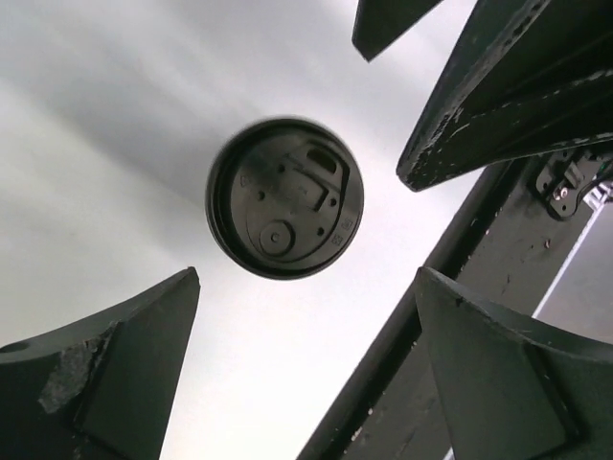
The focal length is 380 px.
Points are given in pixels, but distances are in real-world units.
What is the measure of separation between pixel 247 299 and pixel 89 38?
0.211 meters

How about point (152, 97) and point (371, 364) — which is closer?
point (152, 97)

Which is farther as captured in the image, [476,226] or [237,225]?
[476,226]

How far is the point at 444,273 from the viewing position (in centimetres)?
37.3

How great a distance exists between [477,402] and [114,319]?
95 mm

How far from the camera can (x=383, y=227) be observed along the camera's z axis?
1.106ft

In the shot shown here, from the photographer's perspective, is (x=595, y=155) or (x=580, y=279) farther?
(x=580, y=279)

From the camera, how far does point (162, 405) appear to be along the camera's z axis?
114mm

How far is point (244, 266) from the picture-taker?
20.2 centimetres

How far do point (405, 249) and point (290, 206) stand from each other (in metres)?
0.186

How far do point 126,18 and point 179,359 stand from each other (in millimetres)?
231

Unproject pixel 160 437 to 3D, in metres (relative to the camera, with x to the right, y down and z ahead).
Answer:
(-0.046, 0.062, 0.113)

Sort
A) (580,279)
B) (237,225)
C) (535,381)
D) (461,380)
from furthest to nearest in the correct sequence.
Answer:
(580,279) > (237,225) > (461,380) > (535,381)

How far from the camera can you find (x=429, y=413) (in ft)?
1.269

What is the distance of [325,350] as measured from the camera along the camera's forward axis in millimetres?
336

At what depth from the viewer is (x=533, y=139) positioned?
0.370ft

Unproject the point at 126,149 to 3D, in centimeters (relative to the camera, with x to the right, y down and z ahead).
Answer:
(-12.6, -5.8, 25.6)

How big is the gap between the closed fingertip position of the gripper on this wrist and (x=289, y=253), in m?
0.052

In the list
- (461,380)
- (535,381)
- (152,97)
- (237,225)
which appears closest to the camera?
(535,381)

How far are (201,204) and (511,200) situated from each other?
1.005ft

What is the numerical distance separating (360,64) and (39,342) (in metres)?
0.296

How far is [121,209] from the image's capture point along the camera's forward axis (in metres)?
0.260

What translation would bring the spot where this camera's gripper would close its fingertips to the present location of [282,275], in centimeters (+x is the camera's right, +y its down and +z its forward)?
(-1.3, 0.6, 5.6)

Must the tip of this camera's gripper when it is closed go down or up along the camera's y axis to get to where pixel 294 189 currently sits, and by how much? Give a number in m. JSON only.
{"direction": "up", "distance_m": 0.040}

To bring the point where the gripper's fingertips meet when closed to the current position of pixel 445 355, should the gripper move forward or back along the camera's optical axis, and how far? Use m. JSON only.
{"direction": "back", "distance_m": 0.032}

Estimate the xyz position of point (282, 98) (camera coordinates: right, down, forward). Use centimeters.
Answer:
(-2.1, -10.4, 28.8)

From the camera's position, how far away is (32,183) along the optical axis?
240 mm
